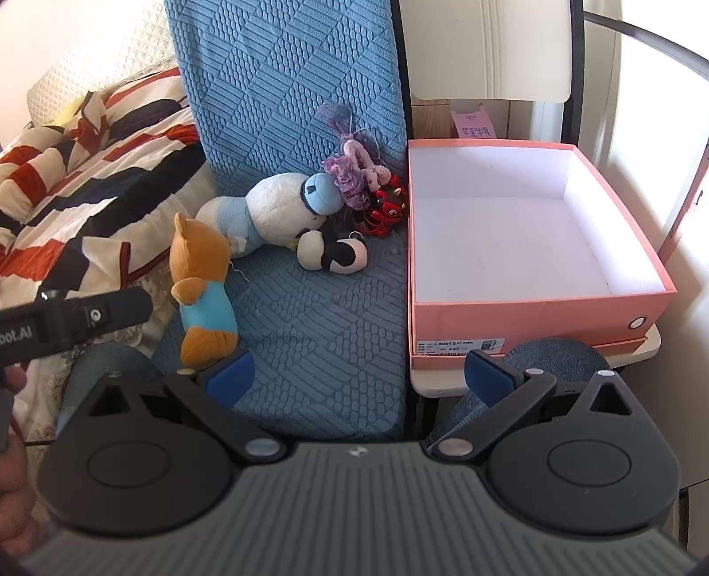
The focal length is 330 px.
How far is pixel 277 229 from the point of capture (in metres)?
0.479

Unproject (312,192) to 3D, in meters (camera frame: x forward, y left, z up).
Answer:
(0.457, 0.068, 0.118)

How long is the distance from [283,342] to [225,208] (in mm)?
231

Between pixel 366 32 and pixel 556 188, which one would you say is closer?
pixel 366 32

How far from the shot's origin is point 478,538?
3.4cm

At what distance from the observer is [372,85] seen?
41.3 centimetres

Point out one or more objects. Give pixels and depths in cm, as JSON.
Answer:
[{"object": "blue chair", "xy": [319, 310], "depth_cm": 45.1}, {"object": "bear", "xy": [202, 288], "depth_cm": 39.0}, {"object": "white plush", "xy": [275, 208], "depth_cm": 46.6}, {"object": "red charm", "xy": [386, 211], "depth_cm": 48.6}, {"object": "purple toy", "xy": [355, 175], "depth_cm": 44.8}, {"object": "small panda", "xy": [335, 255], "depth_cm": 45.7}]

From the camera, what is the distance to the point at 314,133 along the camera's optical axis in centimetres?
48.6

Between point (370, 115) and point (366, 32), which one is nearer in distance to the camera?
point (366, 32)

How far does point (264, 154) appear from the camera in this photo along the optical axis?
0.524m

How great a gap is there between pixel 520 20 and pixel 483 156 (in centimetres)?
26.1

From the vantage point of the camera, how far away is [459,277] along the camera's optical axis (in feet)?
1.483

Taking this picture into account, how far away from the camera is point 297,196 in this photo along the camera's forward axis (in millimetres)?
470

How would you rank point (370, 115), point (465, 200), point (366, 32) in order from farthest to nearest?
point (465, 200) → point (370, 115) → point (366, 32)

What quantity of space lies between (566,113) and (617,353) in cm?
42.8

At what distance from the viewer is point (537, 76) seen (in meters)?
0.422

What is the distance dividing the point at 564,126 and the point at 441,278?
39.5cm

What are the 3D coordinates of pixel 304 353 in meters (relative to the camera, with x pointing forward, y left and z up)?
(0.410, 0.071, -0.101)
